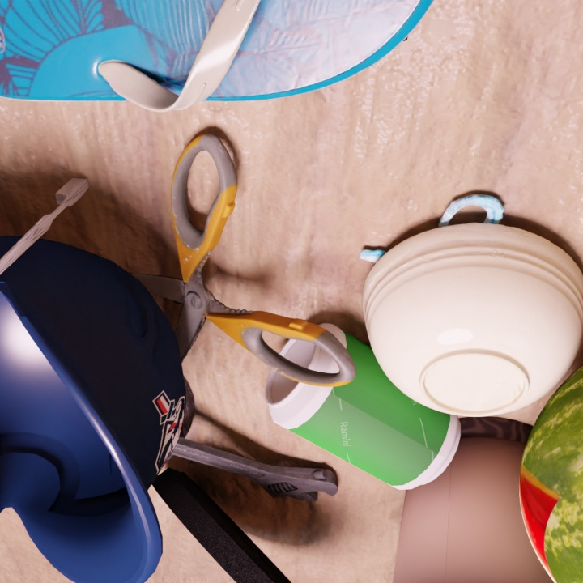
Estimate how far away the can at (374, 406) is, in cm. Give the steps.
Opposite edges: (279, 353), (457, 449)
Physical size ~ 15.8 cm
Apparent size = sqrt((457 - 279)**2 + (449 - 353)**2) = 202 px
Focal length ~ 740 px
Distance = focal length * physical size / apparent size = 740 * 15.8 / 202 = 57.9 cm
